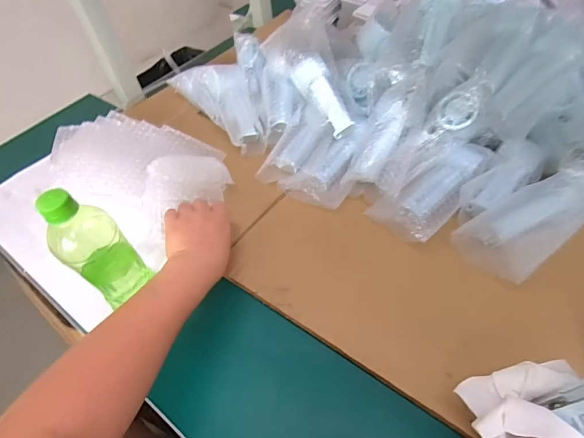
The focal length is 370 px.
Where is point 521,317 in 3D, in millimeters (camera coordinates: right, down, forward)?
(251, 107, 401)

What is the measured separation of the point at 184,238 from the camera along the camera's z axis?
457 mm

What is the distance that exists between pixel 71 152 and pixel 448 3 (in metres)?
0.630

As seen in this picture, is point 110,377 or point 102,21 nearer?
point 110,377

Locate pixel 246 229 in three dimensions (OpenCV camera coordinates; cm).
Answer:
(-6.7, 1.5, 54.9)

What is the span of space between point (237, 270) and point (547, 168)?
457 mm

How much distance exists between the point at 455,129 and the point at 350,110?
16.1 cm

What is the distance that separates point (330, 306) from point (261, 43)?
1.597ft

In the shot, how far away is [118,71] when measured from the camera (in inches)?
29.04

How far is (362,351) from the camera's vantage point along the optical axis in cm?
42.2

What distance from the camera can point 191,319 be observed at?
1.549 feet

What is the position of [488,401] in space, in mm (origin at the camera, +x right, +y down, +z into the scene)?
(173, 161, 324)

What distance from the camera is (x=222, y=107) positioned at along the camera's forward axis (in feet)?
2.174

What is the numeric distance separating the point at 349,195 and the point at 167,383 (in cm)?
35.1

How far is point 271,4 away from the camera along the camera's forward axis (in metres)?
0.978

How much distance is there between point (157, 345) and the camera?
36.6 cm

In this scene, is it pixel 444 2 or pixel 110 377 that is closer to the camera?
pixel 110 377

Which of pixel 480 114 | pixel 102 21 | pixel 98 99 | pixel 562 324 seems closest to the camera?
pixel 562 324

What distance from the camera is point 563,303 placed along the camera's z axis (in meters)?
0.413

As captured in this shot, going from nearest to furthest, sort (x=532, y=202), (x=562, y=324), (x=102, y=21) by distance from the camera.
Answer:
(x=562, y=324) → (x=532, y=202) → (x=102, y=21)

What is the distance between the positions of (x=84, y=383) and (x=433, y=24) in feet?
2.094

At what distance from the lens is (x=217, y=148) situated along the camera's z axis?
0.673 m

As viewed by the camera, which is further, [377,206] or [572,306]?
[377,206]
